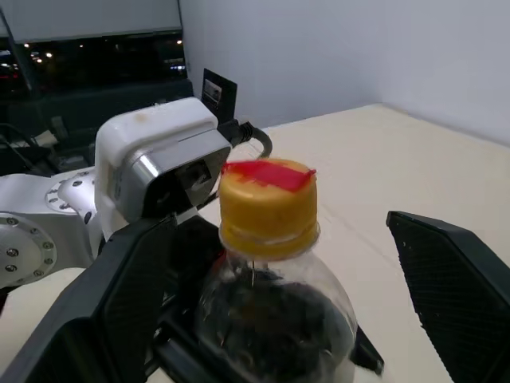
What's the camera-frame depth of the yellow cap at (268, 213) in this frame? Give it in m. 0.080 m
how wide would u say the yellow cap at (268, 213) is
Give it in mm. 27 mm
